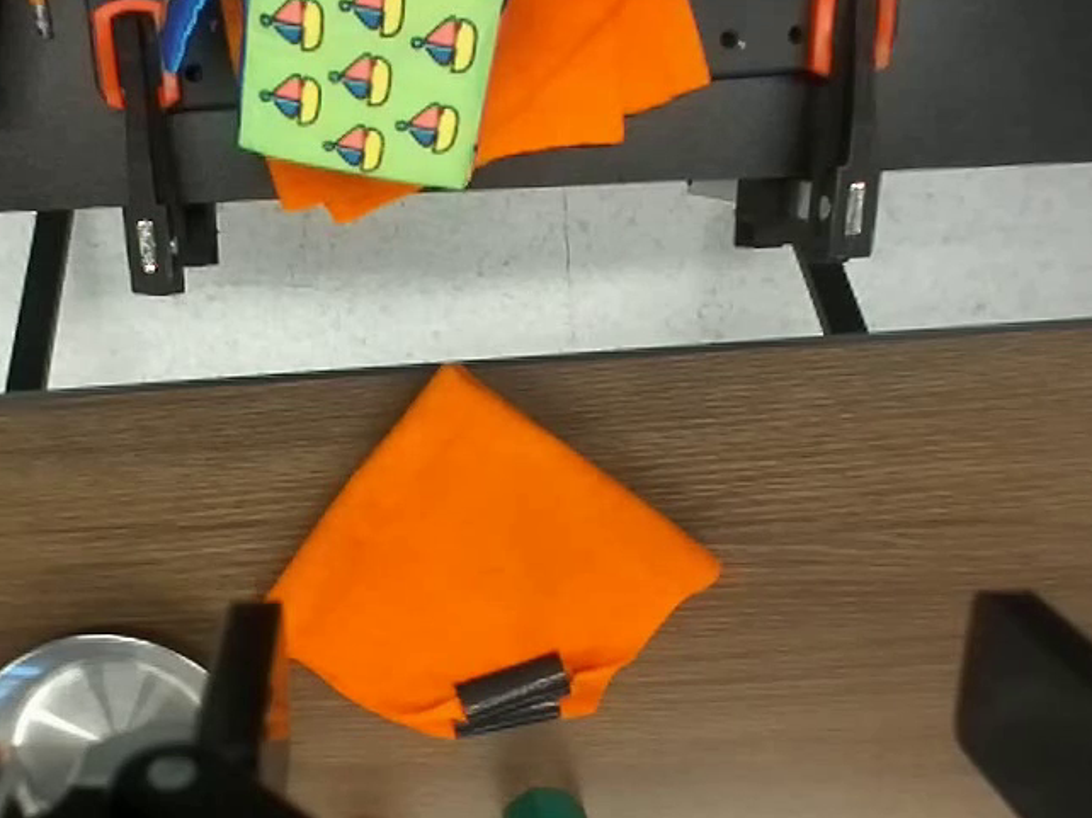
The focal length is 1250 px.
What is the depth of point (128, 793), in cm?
11.1
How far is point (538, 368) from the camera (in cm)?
53.6
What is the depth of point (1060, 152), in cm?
50.0
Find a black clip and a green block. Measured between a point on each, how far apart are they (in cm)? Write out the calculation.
Black clip: pixel (516, 693), depth ≈ 56.3 cm
Green block: pixel (373, 29), depth ≈ 38.2 cm
Gap in the image plane ≈ 23.7 cm
Depth gap = 56.3 - 38.2 = 18.1 cm
Total distance = √(gap in the image plane² + depth gap²) = √(23.7² + 18.1²) = 29.8 cm
